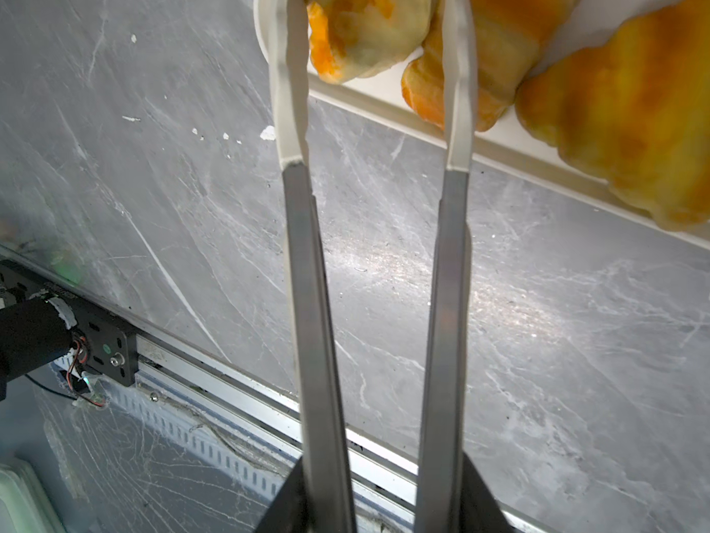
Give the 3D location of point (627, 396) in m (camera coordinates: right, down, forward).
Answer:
(0.154, 0.069, 0.182)

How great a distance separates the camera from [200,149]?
25.9 cm

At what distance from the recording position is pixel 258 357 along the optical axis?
0.982 ft

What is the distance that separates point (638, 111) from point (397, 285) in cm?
14.4

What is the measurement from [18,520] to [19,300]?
0.39 meters

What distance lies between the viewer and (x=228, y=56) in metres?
0.23

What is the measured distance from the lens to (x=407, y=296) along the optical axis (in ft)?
0.73

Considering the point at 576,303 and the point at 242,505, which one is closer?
the point at 576,303

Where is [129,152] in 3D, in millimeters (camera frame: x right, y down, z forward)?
(-177, -84, 290)

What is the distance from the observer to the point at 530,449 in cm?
21.7

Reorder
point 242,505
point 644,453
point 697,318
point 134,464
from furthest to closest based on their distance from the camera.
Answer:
point 134,464 > point 242,505 > point 644,453 > point 697,318

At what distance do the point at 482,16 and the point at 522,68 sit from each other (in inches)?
1.04

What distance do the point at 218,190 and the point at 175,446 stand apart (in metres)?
0.28

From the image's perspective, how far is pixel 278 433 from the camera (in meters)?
0.32

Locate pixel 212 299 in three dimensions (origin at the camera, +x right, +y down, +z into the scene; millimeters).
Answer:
(-119, 27, 302)

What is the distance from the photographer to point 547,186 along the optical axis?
0.16m

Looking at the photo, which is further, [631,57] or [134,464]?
[134,464]

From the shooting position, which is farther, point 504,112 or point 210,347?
point 210,347

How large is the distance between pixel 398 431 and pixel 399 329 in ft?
0.27

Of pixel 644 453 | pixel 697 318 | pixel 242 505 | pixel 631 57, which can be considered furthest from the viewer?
pixel 242 505

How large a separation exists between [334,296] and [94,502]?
1.781 feet

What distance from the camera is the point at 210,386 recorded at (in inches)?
13.25

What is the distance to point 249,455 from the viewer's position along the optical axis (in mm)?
338
